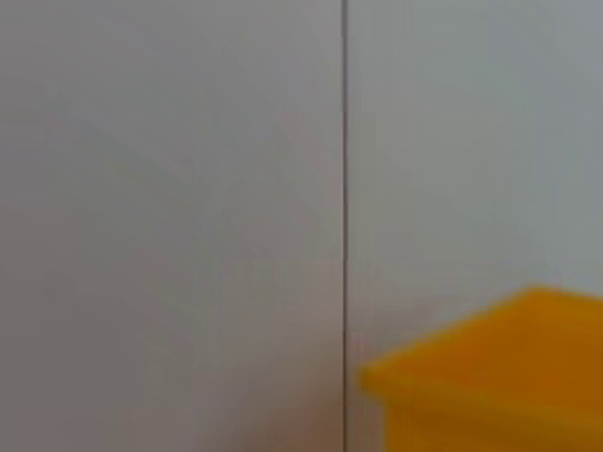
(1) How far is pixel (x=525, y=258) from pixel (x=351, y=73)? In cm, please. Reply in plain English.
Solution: Around 19.3 cm, point to point.
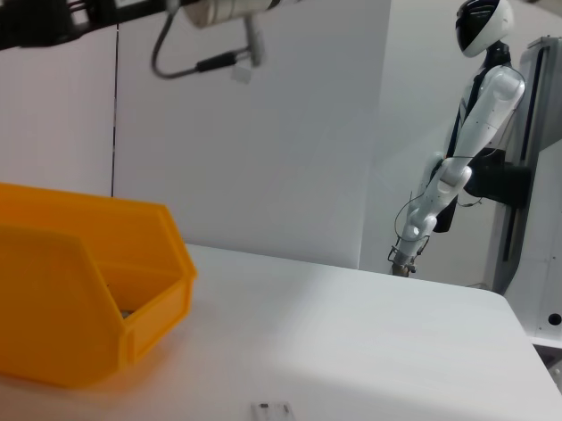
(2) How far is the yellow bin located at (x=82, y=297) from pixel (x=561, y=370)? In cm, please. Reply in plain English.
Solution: Around 196.8 cm, point to point.
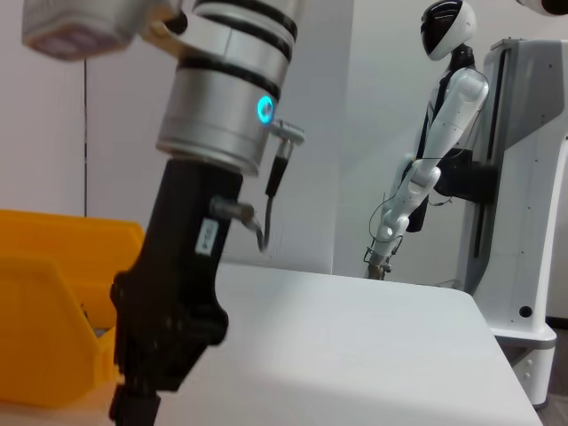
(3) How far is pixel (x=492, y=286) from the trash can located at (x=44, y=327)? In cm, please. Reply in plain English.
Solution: Around 182.4 cm, point to point.
